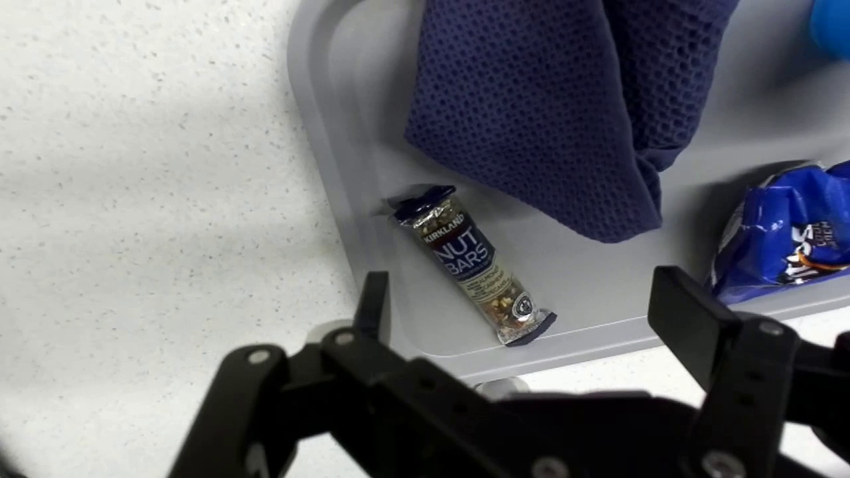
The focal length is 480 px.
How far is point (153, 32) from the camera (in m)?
0.262
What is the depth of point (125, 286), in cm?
33.6
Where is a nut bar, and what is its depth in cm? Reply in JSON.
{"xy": [474, 266], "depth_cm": 32.6}
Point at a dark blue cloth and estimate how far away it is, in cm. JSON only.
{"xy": [531, 120], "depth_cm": 25.0}
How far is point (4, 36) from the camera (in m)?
0.257
